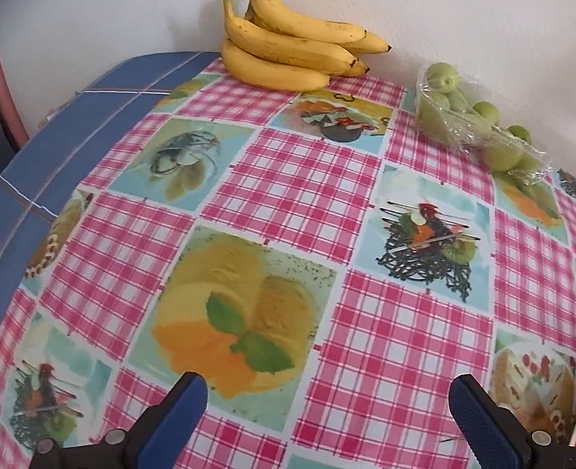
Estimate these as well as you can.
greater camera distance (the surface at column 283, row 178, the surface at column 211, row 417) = the surface at column 283, row 178
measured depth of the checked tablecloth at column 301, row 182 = 250 millimetres
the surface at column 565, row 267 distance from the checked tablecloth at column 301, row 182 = 294 millimetres
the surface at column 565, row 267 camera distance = 206 millimetres
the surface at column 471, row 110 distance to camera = 308 millimetres
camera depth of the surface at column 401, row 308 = 186 millimetres
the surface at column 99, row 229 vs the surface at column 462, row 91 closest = the surface at column 99, row 229
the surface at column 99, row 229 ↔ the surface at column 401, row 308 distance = 263 millimetres
